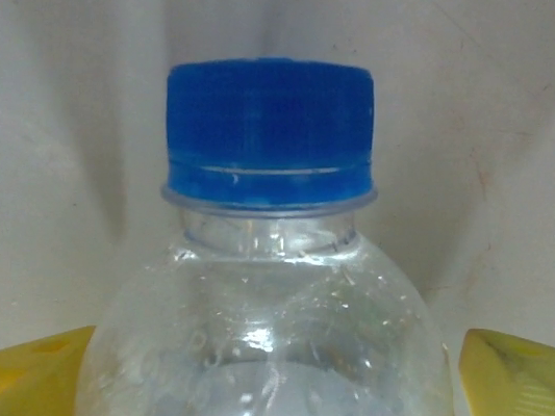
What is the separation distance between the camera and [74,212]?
0.290 feet

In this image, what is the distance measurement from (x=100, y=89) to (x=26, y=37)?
15 millimetres

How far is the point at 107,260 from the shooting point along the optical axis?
9.3cm

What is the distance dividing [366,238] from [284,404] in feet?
0.136

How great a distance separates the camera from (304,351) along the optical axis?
6.9 centimetres

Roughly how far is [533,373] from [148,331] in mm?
67

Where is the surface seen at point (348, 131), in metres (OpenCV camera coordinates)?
(0.011, -0.012, 0.062)

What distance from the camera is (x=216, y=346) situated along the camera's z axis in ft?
0.227

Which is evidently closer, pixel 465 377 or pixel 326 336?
pixel 326 336

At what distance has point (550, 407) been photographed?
64 mm

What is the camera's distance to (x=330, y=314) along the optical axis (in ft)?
0.241

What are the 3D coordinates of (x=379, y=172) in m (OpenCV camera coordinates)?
(0.022, -0.008, 0.087)

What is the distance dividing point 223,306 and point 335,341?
0.81 inches

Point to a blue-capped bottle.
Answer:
(271,337)

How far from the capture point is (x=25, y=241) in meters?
0.091

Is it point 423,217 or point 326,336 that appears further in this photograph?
point 423,217

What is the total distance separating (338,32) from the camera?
0.250ft
